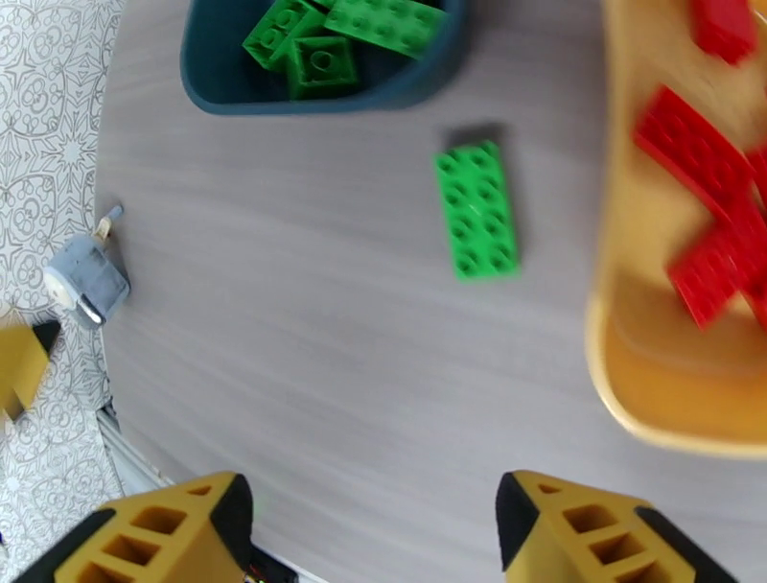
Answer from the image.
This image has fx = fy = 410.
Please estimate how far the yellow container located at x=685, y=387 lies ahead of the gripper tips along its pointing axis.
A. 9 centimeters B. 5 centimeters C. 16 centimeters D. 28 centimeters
B
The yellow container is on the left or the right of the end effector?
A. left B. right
B
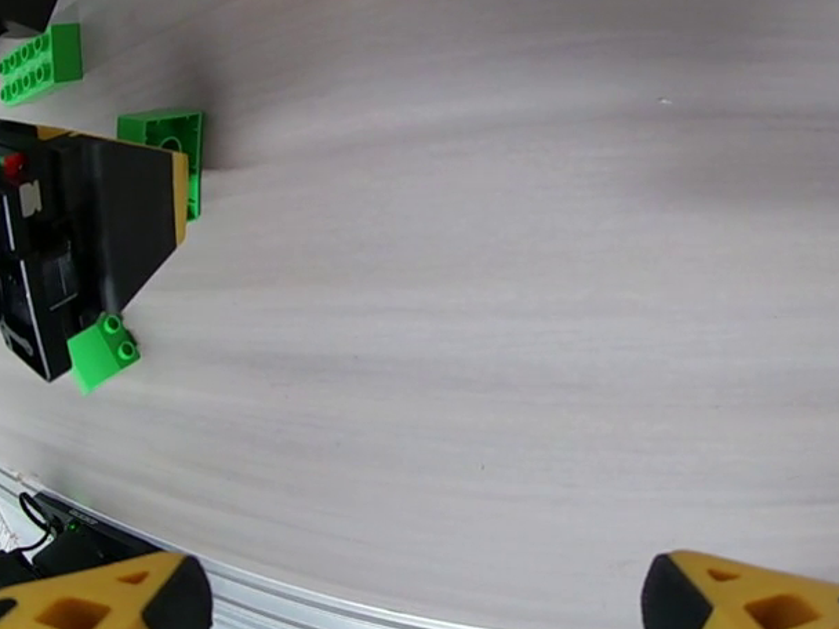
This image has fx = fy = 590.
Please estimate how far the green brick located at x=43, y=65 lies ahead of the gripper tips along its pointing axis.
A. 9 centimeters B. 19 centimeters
B
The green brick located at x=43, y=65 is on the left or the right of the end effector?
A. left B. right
A
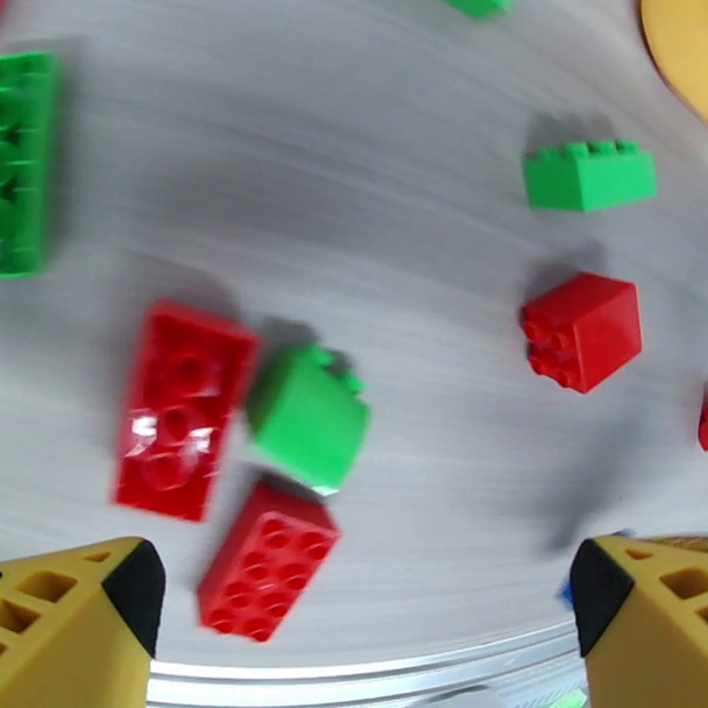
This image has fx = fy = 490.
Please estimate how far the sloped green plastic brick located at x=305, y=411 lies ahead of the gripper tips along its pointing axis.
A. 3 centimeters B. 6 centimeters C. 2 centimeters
B
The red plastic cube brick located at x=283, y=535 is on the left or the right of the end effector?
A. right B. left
B
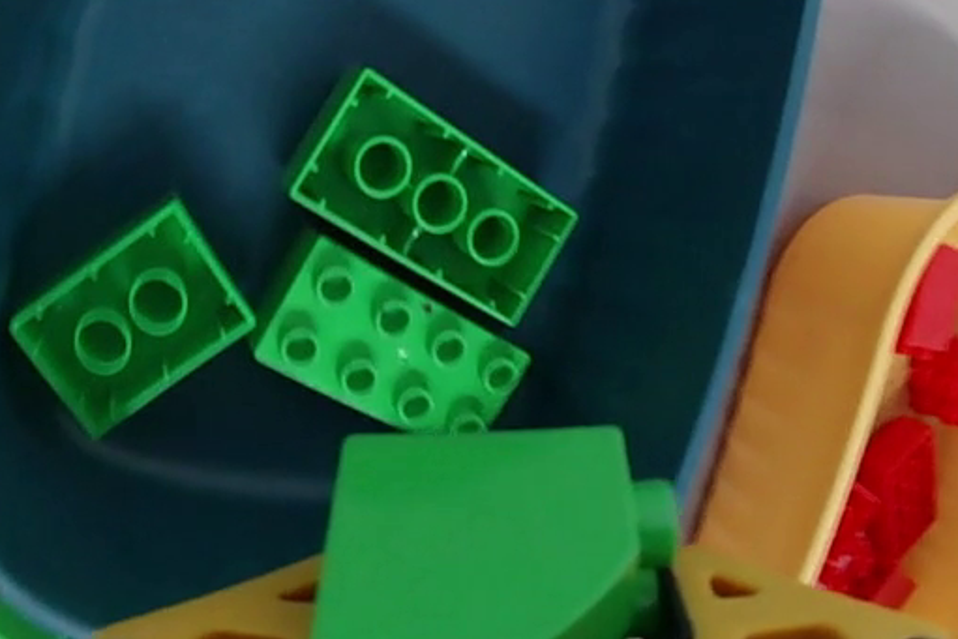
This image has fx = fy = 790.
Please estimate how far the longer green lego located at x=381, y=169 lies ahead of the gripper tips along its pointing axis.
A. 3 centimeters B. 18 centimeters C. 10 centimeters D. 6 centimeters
C
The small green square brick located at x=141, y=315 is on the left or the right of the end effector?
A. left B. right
A
